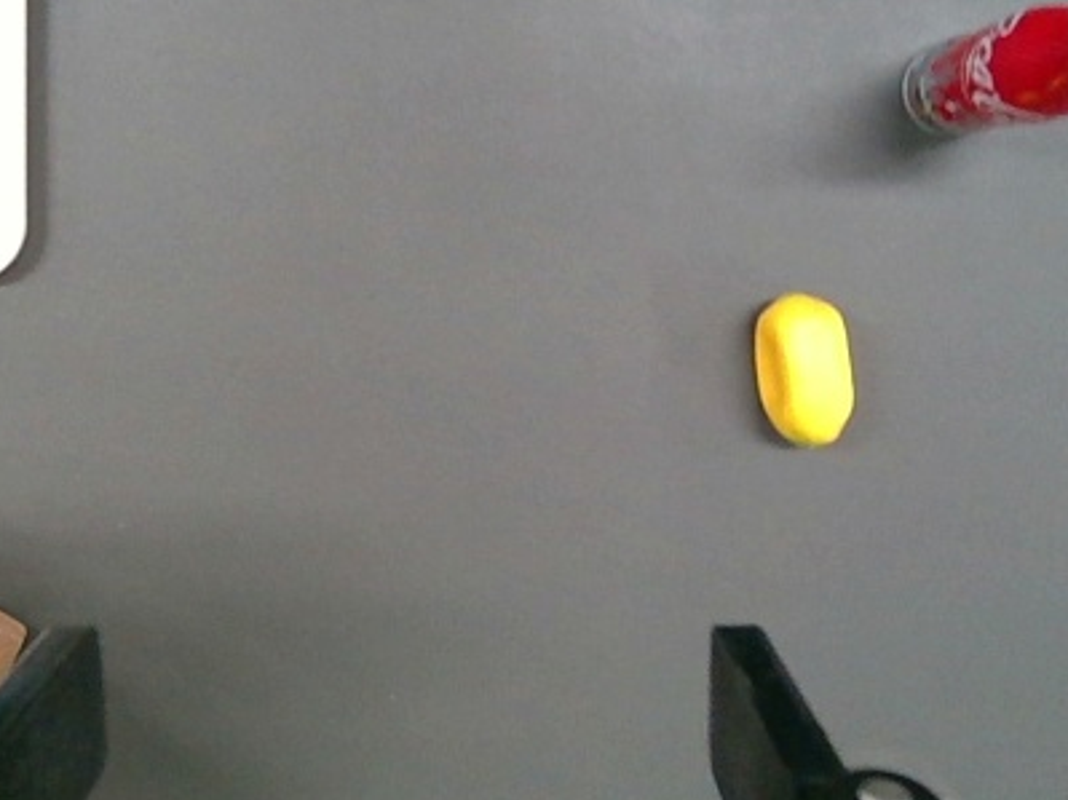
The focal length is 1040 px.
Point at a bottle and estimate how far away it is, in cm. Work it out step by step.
Location: (1045, 62)
Opposite edges: (1027, 9), (1062, 113)
Size in the image = sqrt((1062 - 1027)^2 + (113 - 9)^2) = 110 px
Actual size ≈ 4.8 cm
Distance from the camera = focal length * actual size / size in the image = 1040 * 4.8 / 110 = 45.4 cm
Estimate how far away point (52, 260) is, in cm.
58.0
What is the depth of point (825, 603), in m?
0.588
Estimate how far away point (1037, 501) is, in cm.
58.0
